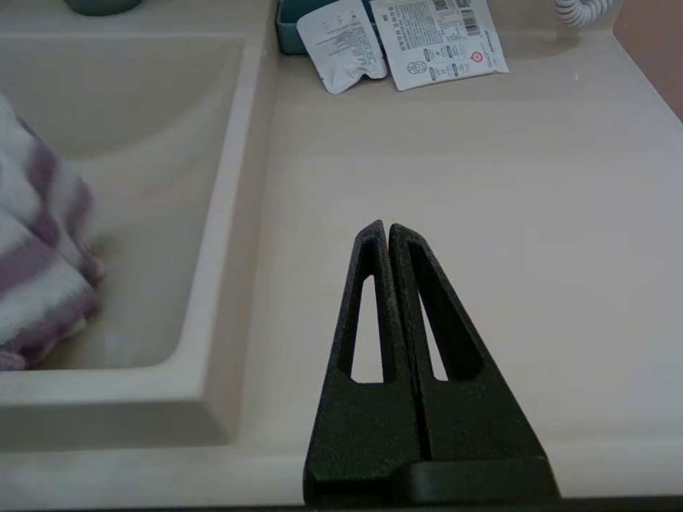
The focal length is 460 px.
I'm wondering how far the surface at x=97, y=316 is from the beige counter at x=505, y=214.
=> 31.3 cm
Is the beige counter at x=505, y=214 more than 80 cm from where the picture was taken? Write 1 for yes and 0 for no.
=> 0
Tell me the distance from the viewpoint to the basin at x=142, y=143.
=> 44.4 cm
Is the surface at x=97, y=316 or is the surface at x=161, y=110 the farther one from the camera?
=> the surface at x=161, y=110
The surface at x=535, y=227 vs the surface at x=479, y=90: is the first one farther from the camera? Write 1 for yes and 0 for no.
=> 0
